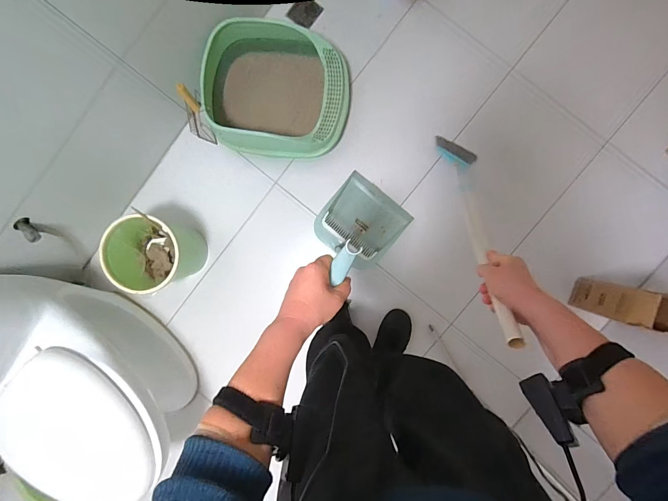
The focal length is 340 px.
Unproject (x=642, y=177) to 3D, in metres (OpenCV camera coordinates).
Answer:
(1.064, -0.250, 1.178)

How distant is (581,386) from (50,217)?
51.88 inches

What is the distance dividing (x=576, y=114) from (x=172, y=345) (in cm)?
162.6

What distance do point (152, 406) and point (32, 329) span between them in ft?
1.223

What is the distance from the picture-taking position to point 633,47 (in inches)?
45.40

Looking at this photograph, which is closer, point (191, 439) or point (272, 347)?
point (191, 439)

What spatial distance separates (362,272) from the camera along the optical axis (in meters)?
1.190

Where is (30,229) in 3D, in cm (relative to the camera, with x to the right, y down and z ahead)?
(-87.2, -5.9, 96.9)

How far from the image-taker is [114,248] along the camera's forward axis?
40.28 inches

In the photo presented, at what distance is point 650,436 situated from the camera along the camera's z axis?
0.851 feet

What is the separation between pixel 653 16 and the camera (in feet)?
3.783

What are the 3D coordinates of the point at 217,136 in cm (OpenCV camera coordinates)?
(-39.9, -38.9, 116.4)

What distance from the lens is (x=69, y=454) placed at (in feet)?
2.871

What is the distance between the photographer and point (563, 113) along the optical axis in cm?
115.2

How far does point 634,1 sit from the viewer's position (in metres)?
1.142

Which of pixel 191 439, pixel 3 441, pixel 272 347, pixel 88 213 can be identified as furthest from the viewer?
pixel 88 213

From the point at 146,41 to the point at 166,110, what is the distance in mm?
194

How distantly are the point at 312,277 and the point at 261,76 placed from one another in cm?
102.9

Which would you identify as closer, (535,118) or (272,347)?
(272,347)

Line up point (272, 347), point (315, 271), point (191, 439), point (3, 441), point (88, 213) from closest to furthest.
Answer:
point (191, 439)
point (272, 347)
point (315, 271)
point (3, 441)
point (88, 213)

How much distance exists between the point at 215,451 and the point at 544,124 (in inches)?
53.98

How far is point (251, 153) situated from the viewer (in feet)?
3.977

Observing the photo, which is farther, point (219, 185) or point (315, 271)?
point (219, 185)
